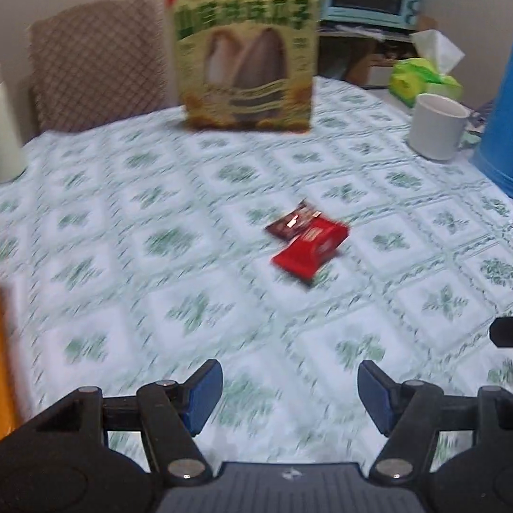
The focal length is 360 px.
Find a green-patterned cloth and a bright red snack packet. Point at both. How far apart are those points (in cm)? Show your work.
Green-patterned cloth: pixel (134, 253), depth ≈ 31.8 cm
Bright red snack packet: pixel (322, 237), depth ≈ 30.8 cm
Offset in the image plane ≈ 17.8 cm
Depth offset = 31.8 - 30.8 = 1.0 cm
Straight-line distance = √(offset in the image plane² + depth offset²) = √(17.8² + 1.0²) = 17.8 cm
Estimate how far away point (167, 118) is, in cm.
51.1
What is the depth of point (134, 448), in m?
0.203
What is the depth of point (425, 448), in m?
0.065
